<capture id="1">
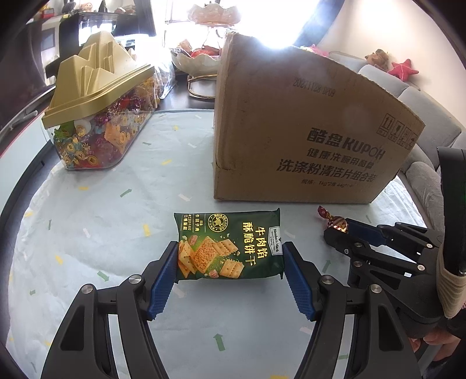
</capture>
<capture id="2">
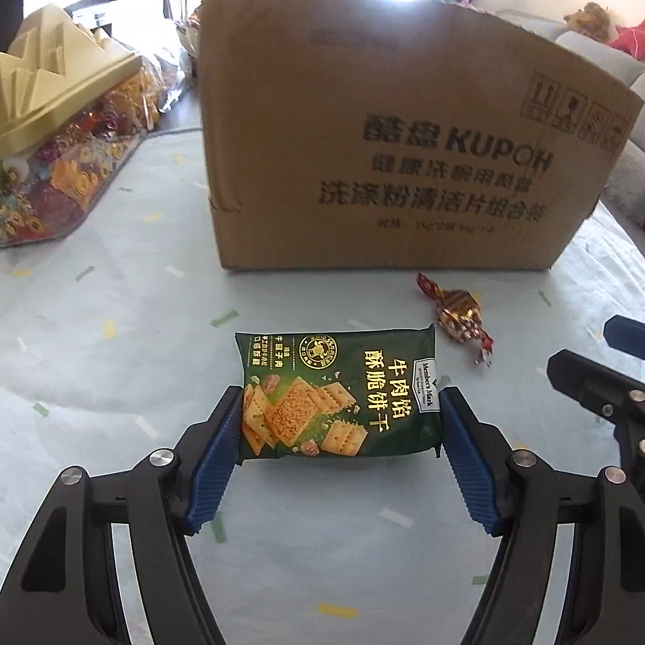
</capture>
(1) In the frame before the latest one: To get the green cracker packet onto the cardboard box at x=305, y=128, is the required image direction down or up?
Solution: up
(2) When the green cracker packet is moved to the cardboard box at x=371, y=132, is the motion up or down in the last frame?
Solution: up
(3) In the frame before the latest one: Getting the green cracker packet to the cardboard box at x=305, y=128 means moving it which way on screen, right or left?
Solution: right
